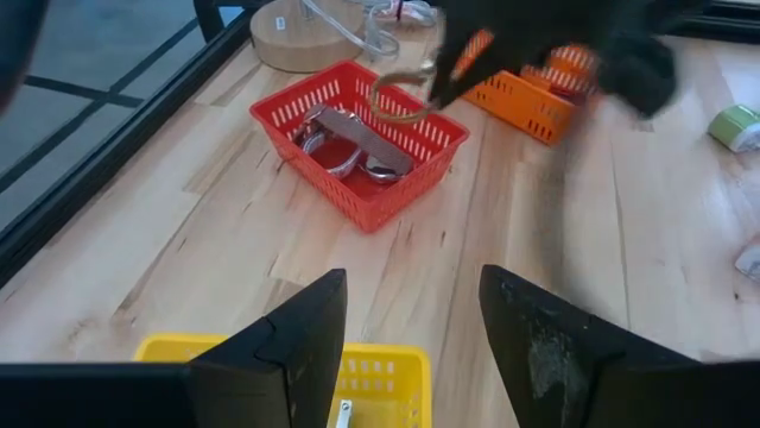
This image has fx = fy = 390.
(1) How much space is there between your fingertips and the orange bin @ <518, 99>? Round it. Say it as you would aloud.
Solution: thirty-one centimetres
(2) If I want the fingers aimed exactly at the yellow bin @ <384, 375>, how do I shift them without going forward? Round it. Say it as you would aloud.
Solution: one centimetre left, ten centimetres down
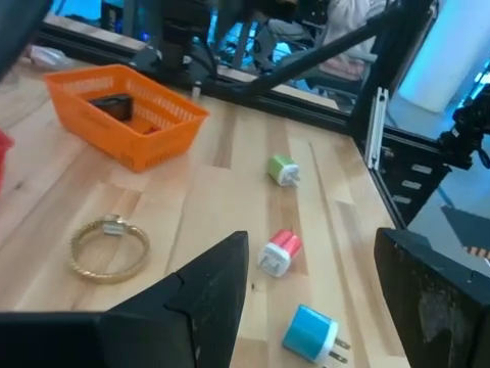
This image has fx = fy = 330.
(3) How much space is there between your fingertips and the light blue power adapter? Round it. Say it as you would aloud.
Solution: sixteen centimetres
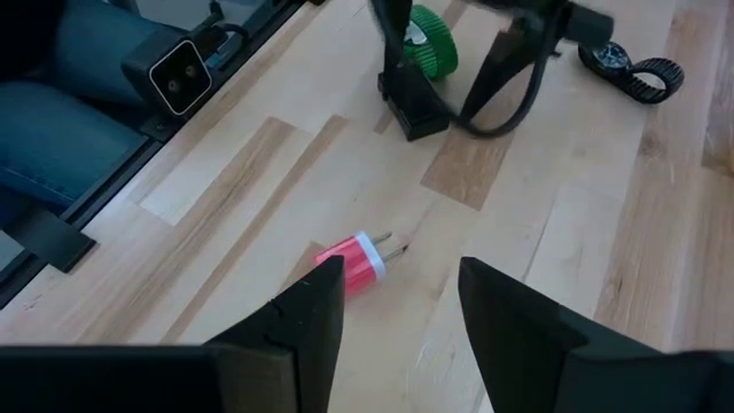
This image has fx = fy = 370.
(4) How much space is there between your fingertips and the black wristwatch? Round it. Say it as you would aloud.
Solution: thirty-one centimetres
